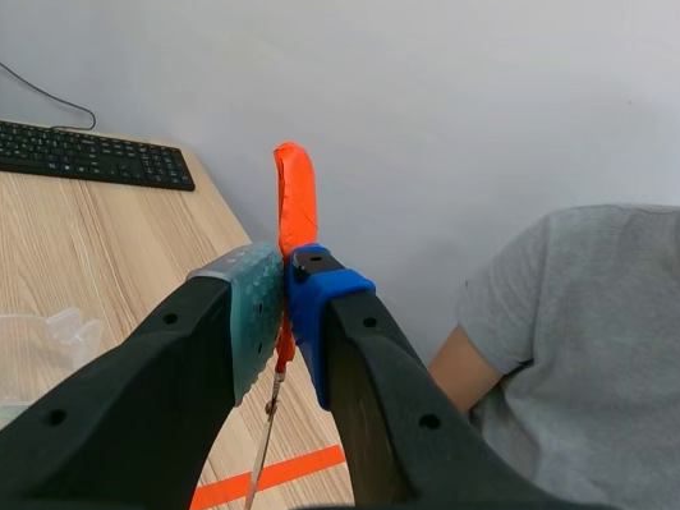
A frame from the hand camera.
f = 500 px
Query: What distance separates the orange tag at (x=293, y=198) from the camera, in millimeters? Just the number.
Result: 135
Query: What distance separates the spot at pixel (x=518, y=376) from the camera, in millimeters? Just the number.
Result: 700
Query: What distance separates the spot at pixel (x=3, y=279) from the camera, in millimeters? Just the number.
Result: 514
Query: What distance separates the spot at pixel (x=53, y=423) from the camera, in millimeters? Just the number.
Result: 63
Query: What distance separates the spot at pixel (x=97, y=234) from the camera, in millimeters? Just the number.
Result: 636
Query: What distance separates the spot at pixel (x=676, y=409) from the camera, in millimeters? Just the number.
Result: 582
